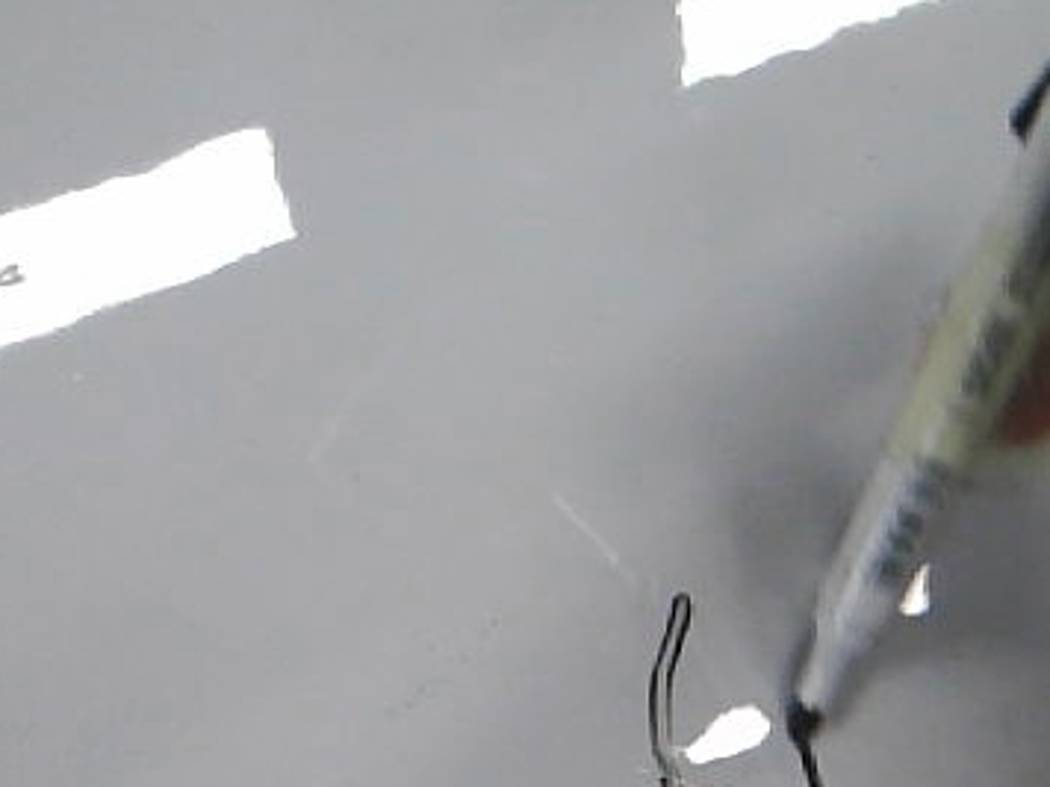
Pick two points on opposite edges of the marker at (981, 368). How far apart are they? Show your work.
Real span ≈ 1.5 cm
Edges: (928, 343), (1016, 384)
Apparent span = √((1016 − 928)² + (384 − 343)²) = 97 px
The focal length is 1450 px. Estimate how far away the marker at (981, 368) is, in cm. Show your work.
Distance = focal length × real span ÷ apparent span = 1450 × 1.5 ÷ 97 = 22.4 cm
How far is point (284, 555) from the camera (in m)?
0.226
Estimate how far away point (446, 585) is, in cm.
23.8
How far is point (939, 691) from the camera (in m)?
0.285
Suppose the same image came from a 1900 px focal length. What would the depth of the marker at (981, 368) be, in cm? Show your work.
Distance = focal length × real span ÷ apparent span = 1900 × 1.5 ÷ 97 = 29.4 cm
